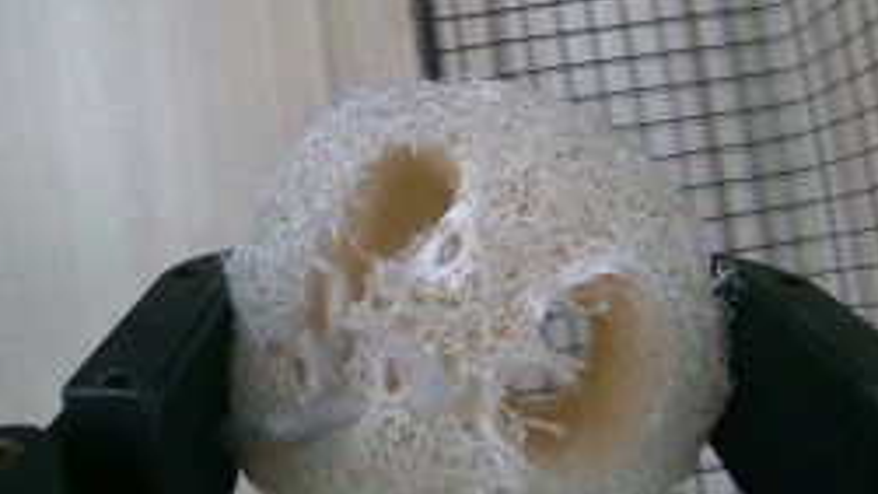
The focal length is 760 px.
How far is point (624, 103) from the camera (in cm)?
29.0
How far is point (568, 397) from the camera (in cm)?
7.6
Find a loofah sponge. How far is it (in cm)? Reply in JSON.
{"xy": [480, 387], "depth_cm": 7.3}
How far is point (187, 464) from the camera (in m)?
0.071
